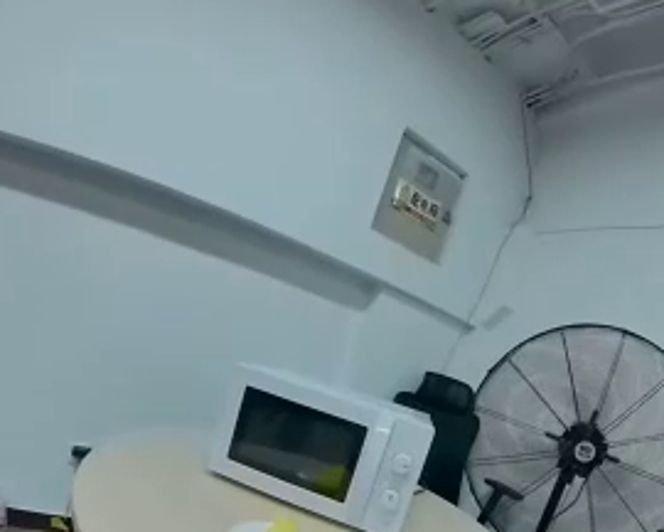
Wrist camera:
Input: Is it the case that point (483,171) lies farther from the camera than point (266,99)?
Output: Yes.
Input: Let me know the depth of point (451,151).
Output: Approx. 2.01 meters.
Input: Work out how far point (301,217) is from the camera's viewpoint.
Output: Approx. 1.61 meters.
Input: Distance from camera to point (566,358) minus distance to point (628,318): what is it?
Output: Approx. -0.33 meters.
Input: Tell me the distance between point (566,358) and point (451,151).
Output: Approx. 1.32 meters.
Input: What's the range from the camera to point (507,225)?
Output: Approx. 2.18 meters.
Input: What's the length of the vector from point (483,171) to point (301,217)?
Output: Approx. 1.16 meters.
